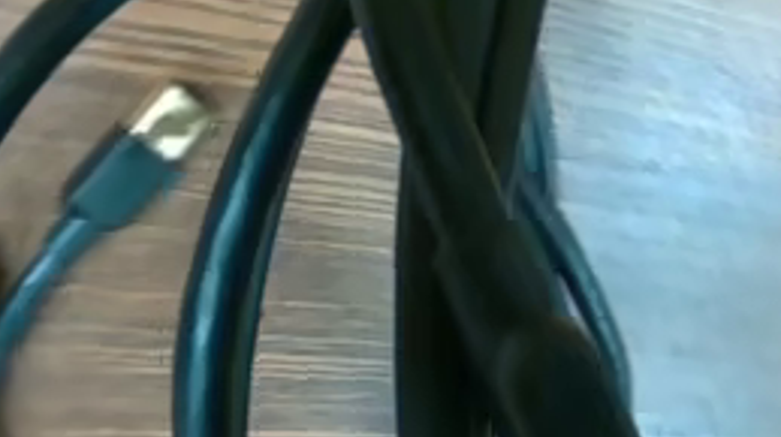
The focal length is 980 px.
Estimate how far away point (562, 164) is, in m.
0.238
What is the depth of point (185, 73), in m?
0.197
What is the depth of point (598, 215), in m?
0.247
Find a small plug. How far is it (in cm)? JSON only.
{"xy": [128, 173], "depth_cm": 19.5}
